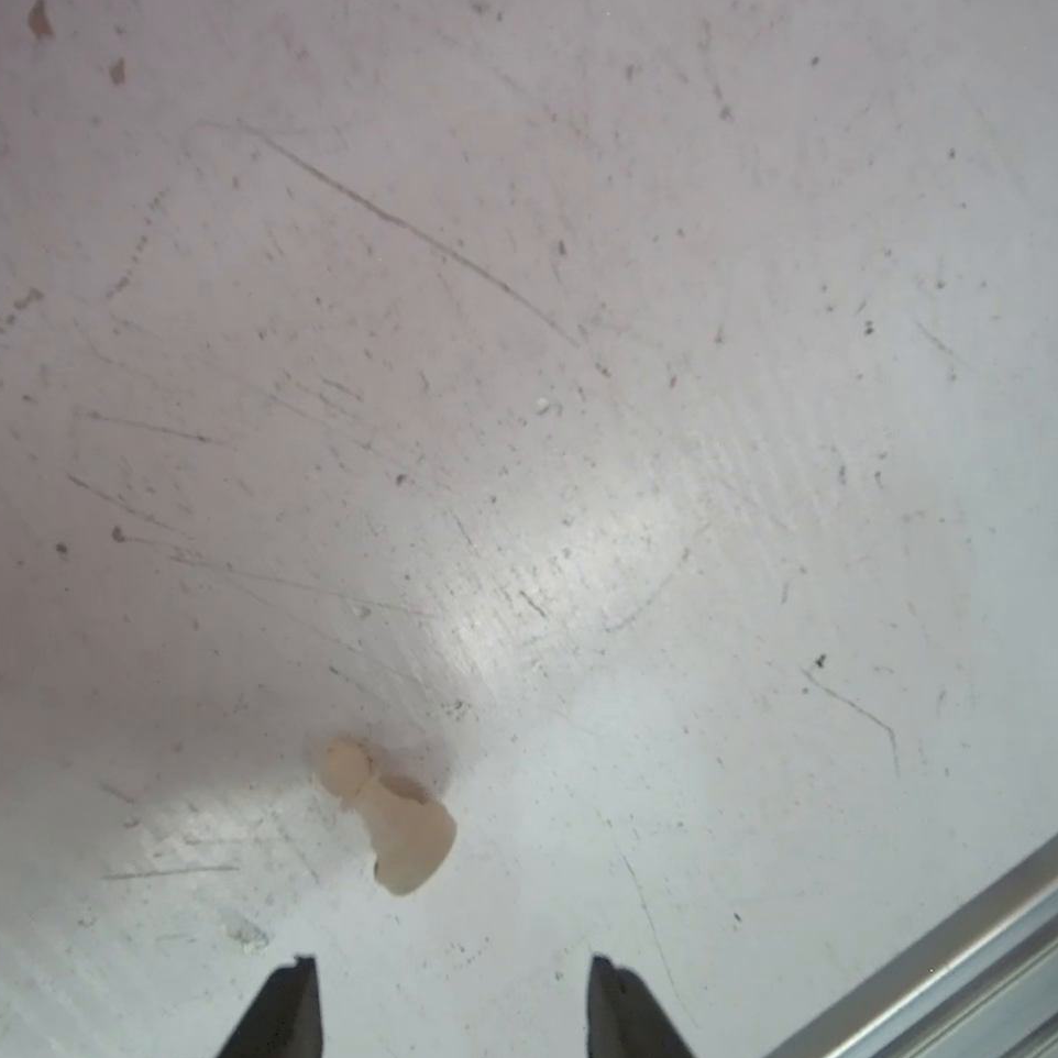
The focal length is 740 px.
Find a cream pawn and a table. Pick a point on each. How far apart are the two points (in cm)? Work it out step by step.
Cream pawn: pixel (394, 820), depth ≈ 12.9 cm
Table: pixel (874, 287), depth ≈ 12.6 cm
Offset in the image plane ≈ 11.9 cm
Depth offset = 12.9 - 12.6 = 0.3 cm
Straight-line distance = sqrt(offset in the image plane^2 + depth offset^2) = sqrt(11.9^2 + 0.3^2) = 11.9 cm
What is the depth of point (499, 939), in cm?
14.1
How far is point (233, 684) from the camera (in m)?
0.12
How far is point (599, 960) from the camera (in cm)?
9.6
